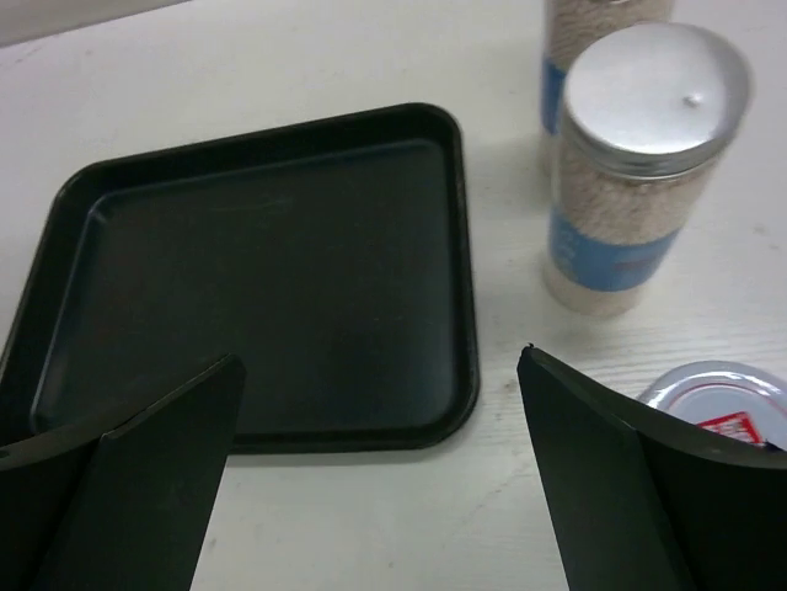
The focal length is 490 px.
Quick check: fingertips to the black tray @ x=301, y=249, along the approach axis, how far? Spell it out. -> Seventeen centimetres.
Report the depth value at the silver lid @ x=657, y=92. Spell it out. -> Sixteen centimetres.
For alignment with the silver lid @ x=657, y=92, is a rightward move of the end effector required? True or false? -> True.
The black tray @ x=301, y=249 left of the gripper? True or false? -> True.
